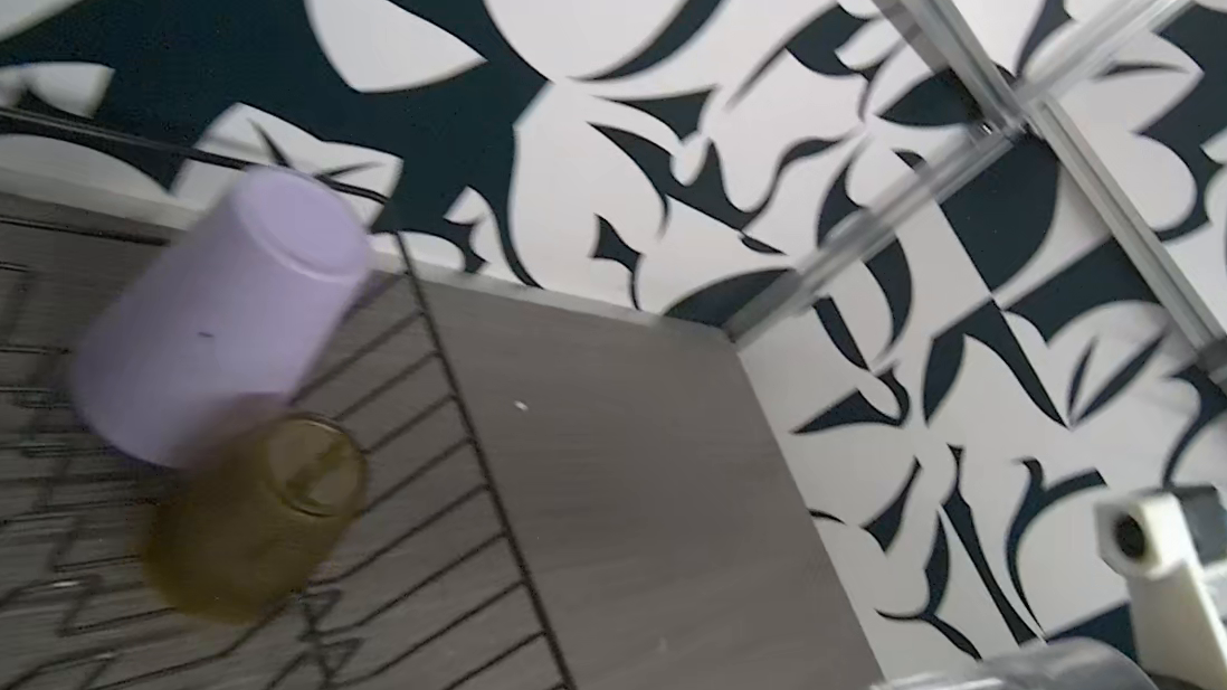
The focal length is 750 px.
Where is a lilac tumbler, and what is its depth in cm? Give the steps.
Pixel: (195, 359)
Edges: (112, 444), (347, 203)
Apparent size = sqrt((347 - 112)^2 + (444 - 203)^2) = 337 px
Physical size ≈ 15.3 cm
Distance = focal length * physical size / apparent size = 750 * 15.3 / 337 = 34.1 cm
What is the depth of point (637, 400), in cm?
75.2
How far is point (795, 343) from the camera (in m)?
1.034
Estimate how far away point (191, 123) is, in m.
0.457
